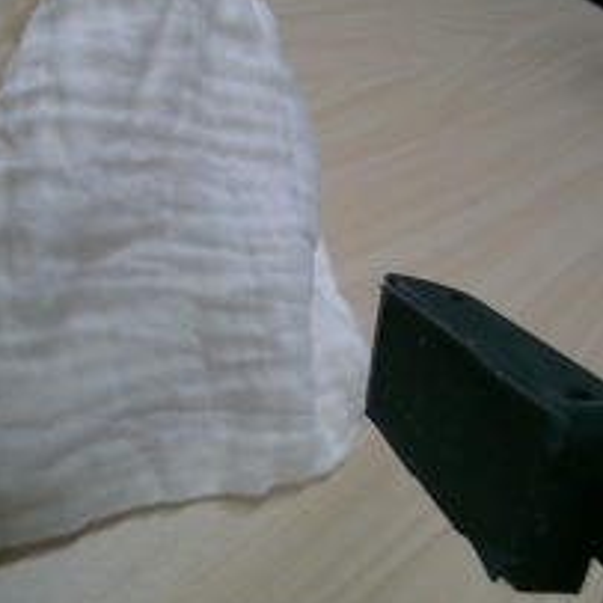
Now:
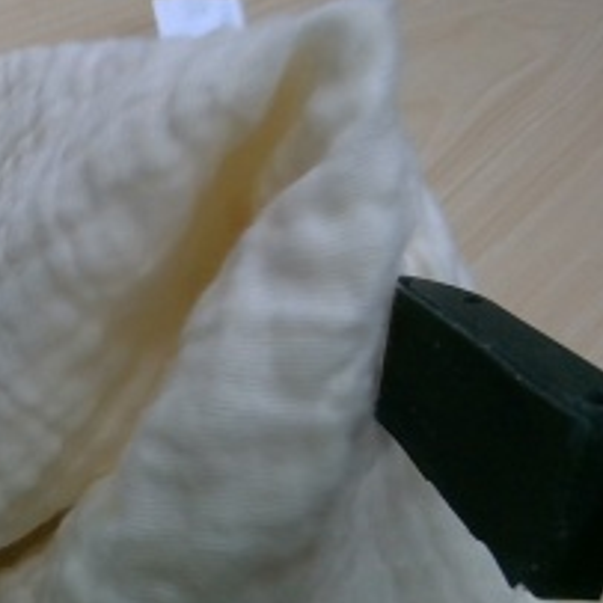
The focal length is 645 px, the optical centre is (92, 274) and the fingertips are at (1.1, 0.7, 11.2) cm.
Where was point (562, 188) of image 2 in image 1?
[418, 141]
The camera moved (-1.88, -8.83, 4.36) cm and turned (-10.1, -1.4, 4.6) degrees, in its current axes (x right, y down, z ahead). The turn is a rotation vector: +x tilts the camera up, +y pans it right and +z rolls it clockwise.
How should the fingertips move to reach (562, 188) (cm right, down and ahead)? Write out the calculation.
Same point in image 1: (418, 141)
Lens distortion: small
Corrected for the turn = (418, 141) rotated by (10.1, 1.4, -4.6) degrees = (441, -15)
Shift in y = -15 - 188 = -203 px
Pixels from centre = -15 - 274 = -289 px
Depth = (focal length * move down - pixels from centre * move ahead) / shift = (645 * (-8.83) - (-289) * 4.36) / (-203) = (-5695.35 - (-1260.04)) / (-203) = -4435.31 / (-203) = 21.8 cm
Right of the camera: about 16.1 cm
Down from the camera: about -3.0 cm
Offset = (right, down, depth) - fingertips = (16.1, -3.0, 21.8) - (1.1, 0.7, 11.2) = (15.0, -3.7, 10.6) cm
If I closed now, would that point be between the fingertips? no
